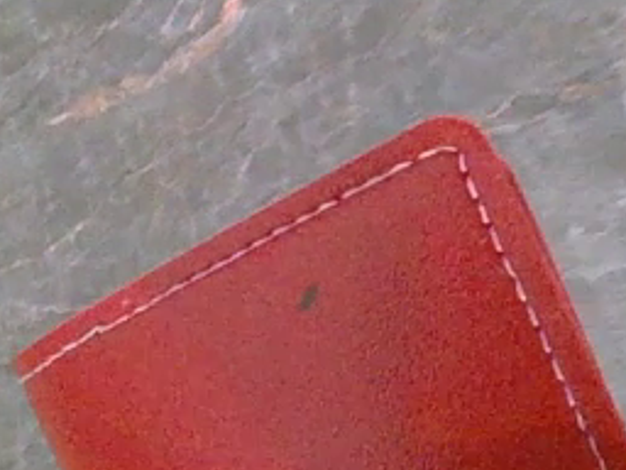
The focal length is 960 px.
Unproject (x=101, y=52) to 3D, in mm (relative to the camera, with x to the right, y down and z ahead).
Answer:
(-85, -74, 407)

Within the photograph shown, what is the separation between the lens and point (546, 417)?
0.322ft

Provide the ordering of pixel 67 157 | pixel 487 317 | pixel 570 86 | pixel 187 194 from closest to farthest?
pixel 487 317
pixel 570 86
pixel 187 194
pixel 67 157

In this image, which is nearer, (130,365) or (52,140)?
(130,365)

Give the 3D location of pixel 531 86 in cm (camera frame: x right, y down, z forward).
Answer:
(7.0, -4.7, 30.1)

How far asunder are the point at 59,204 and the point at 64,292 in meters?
0.037

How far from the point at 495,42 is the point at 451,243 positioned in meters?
0.224

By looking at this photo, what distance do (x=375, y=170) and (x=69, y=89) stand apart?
13.10 inches

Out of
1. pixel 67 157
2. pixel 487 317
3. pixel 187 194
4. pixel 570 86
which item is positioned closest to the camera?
pixel 487 317

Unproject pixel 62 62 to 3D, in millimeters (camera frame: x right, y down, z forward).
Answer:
(-104, -72, 419)

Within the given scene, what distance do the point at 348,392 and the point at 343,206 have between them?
21mm

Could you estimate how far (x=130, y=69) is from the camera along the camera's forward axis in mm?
396

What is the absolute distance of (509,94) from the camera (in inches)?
11.97

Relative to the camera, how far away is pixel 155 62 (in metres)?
0.390

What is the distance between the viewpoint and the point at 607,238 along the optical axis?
279mm

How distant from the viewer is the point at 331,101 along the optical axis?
0.341m

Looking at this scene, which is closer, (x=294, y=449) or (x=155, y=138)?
(x=294, y=449)

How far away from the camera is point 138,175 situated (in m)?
0.386

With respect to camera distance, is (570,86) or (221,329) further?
(570,86)

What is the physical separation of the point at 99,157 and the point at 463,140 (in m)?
0.316

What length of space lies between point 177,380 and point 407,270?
0.032 m

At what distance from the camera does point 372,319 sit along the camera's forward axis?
0.104m

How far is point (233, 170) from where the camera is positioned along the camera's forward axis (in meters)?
0.360
